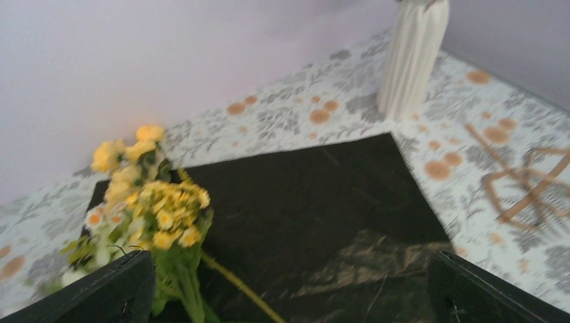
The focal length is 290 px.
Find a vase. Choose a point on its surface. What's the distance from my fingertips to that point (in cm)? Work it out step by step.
Where the fingertips would meet: at (291, 266), depth ≈ 9.5 cm
Vase: at (413, 60), depth ≈ 46.5 cm
Forward = object depth - fingertip depth = 46.5 - 9.5 = 37.0 cm
Right of the fingertips ≈ 20.3 cm
Down from the fingertips ≈ -19.5 cm
Distance = √(forward² + right² + down²) = √(37.0² + 20.3² + (-19.5)²) = 46.5 cm
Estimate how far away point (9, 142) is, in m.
0.461
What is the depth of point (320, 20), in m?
0.642
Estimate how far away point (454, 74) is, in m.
0.643
